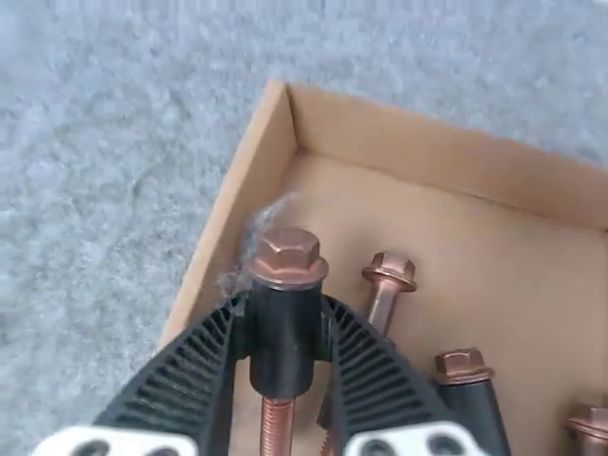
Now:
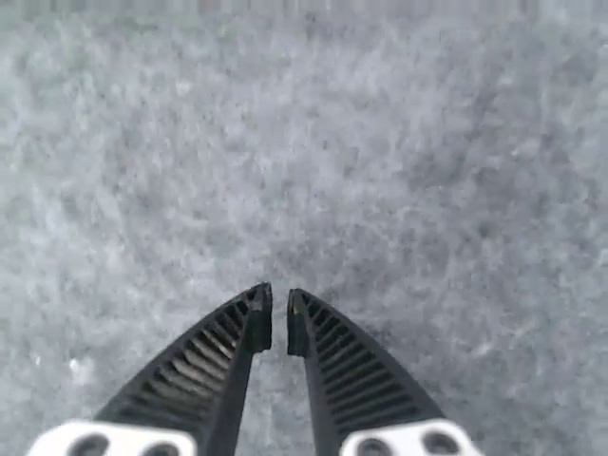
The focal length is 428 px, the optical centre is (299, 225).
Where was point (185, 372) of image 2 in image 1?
on the gripper
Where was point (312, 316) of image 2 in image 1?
on the gripper
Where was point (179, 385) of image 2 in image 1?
on the gripper
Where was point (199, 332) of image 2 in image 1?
on the gripper
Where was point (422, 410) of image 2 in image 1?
on the gripper
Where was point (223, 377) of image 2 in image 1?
on the gripper
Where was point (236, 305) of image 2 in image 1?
on the gripper
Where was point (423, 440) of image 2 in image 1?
on the gripper
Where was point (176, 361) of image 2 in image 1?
on the gripper
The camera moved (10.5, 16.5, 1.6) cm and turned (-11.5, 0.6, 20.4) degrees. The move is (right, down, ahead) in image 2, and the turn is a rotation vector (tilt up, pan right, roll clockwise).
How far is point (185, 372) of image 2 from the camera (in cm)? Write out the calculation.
Match in image 1: it moves with the camera, so can't triangulate
Depth by eye ~ 9.4 cm
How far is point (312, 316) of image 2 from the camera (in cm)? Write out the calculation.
Match in image 1: it moves with the camera, so can't triangulate
Depth by eye ~ 11.8 cm
